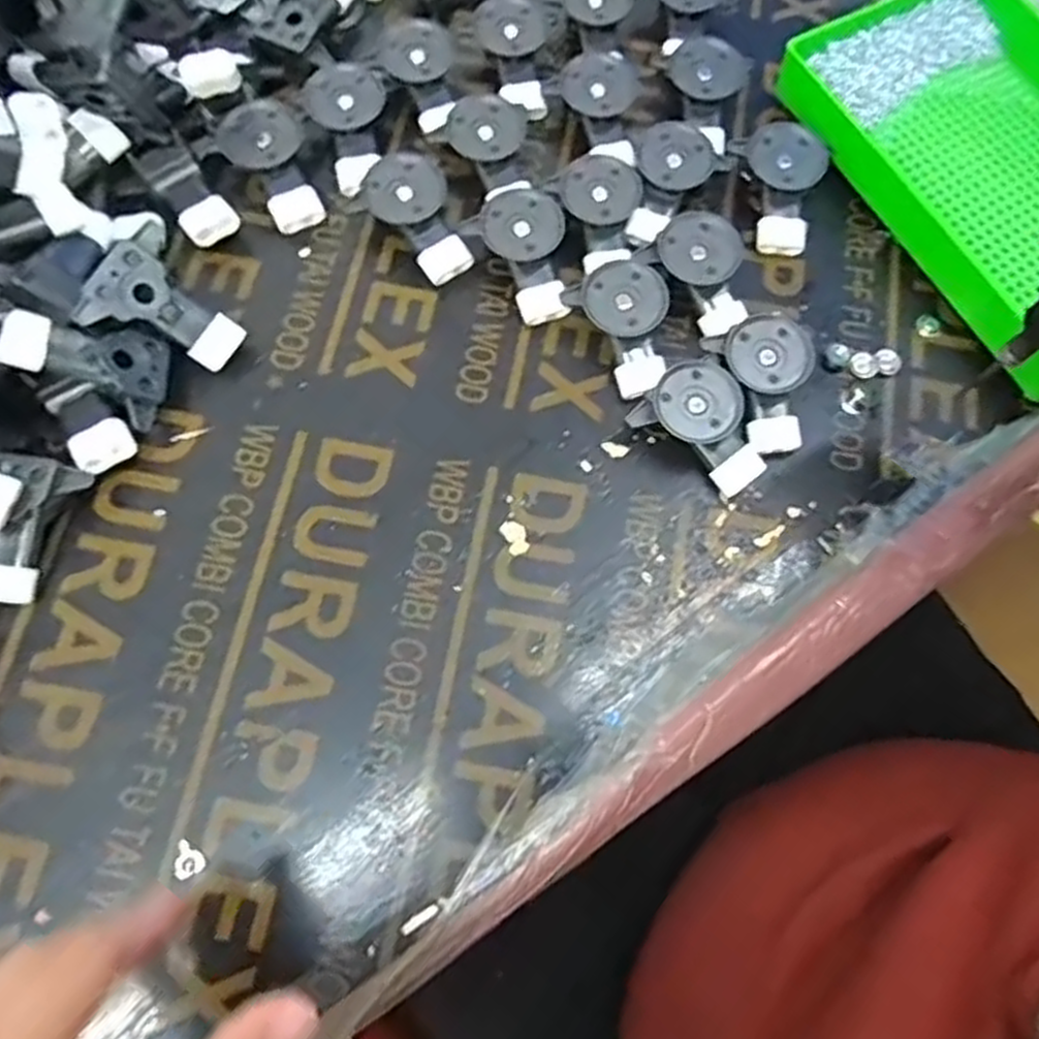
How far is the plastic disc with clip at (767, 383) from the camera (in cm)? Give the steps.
Edges: (757, 316), (796, 450)
Actual span ~ 7.2 cm
Span in pixels = sqrt((796 - 757)**2 + (450 - 316)**2) = 140 px
Focal length ~ 790 px
Distance = focal length * actual span / span in pixels = 790 * 7.2 / 140 = 40.6 cm
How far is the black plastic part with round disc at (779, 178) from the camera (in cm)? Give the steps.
Edges: (780, 121), (780, 256)
Actual span ~ 7.6 cm
Span in pixels = 256 - 121 = 135 px
Distance = focal length * actual span / span in pixels = 790 * 7.6 / 135 = 44.5 cm
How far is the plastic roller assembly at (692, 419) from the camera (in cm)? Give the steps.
Edges: (657, 382), (766, 468)
Actual span ~ 6.9 cm
Span in pixels = sqrt((766 - 657)**2 + (468 - 382)**2) = 139 px
Distance = focal length * actual span / span in pixels = 790 * 6.9 / 139 = 39.2 cm
